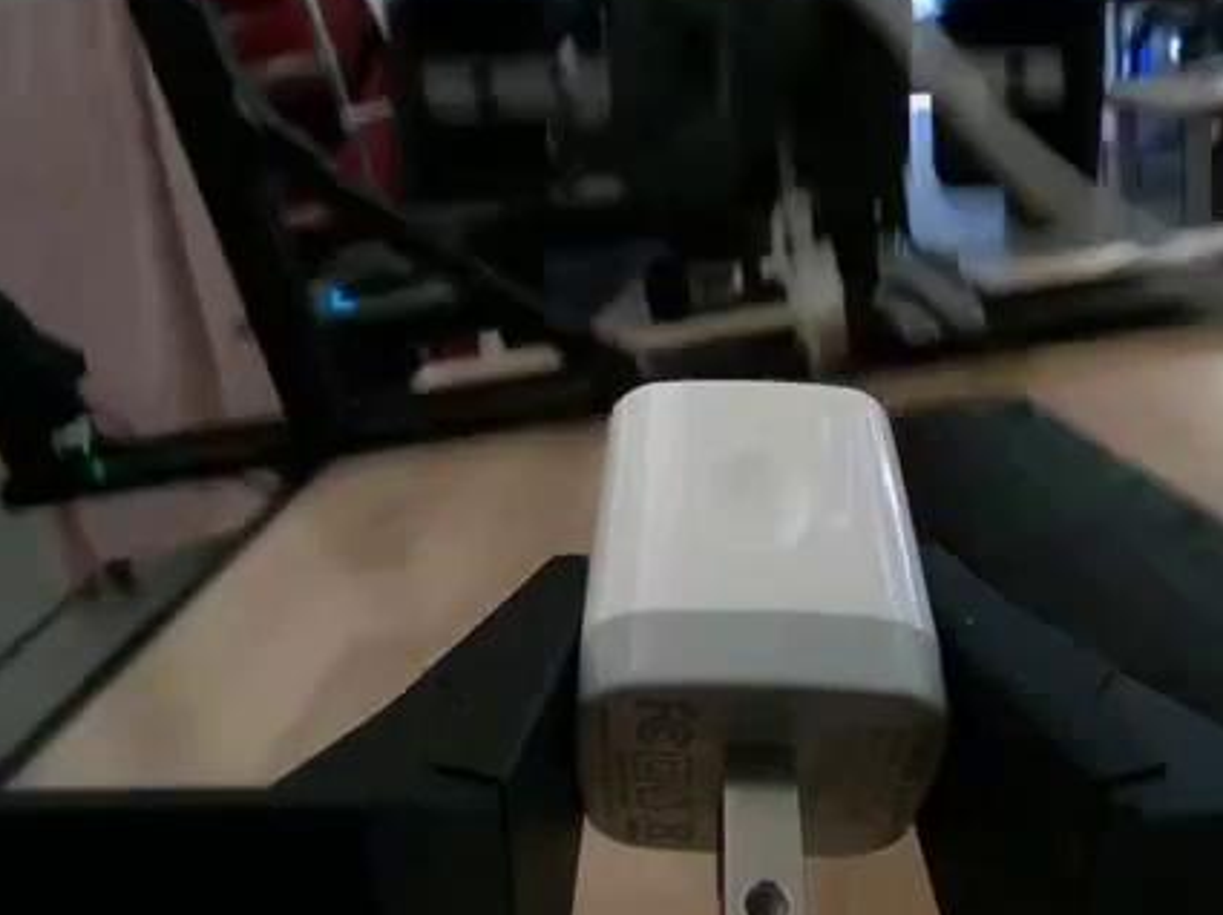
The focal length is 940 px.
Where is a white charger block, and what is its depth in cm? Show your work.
Position in the image: (743, 602)
Edge pixels: (579, 663), (939, 663)
Apparent size = 939 - 579 = 360 px
Real size ≈ 3.0 cm
Distance from the camera = focal length * real size / apparent size = 940 * 3.0 / 360 = 7.8 cm
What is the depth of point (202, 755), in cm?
38.1
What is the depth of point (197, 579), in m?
0.542
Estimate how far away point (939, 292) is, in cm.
61.2
